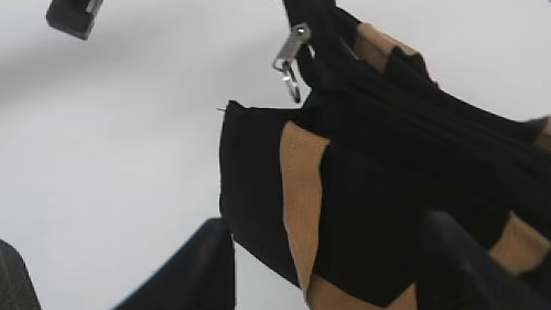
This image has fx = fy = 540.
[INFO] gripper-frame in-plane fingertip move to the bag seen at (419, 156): 5.2 centimeters right, then 5.0 centimeters down.
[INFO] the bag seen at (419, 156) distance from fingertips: 17.4 centimeters.
